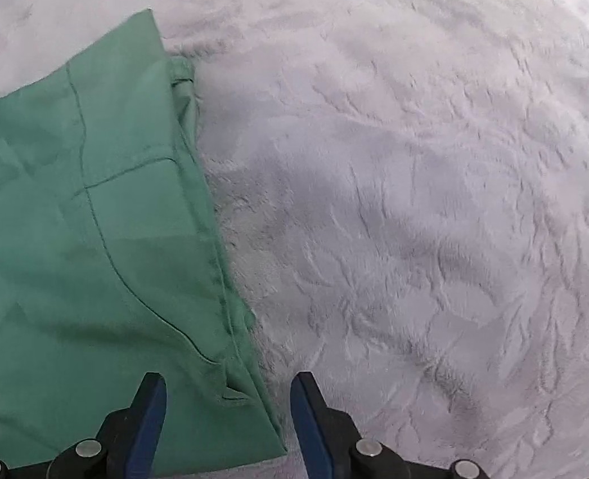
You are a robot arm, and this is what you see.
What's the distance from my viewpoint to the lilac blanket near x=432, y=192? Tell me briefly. Looking through the camera, the lilac blanket near x=432, y=192 is about 16.4 cm away.
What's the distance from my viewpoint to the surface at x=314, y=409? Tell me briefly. Looking through the camera, the surface at x=314, y=409 is about 8.9 cm away.
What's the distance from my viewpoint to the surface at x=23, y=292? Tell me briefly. Looking through the camera, the surface at x=23, y=292 is about 16.2 cm away.
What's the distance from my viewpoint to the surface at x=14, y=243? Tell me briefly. Looking through the camera, the surface at x=14, y=243 is about 16.8 cm away.
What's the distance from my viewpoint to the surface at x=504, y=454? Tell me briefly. Looking through the camera, the surface at x=504, y=454 is about 13.6 cm away.
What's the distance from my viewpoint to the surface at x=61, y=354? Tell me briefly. Looking through the camera, the surface at x=61, y=354 is about 15.2 cm away.
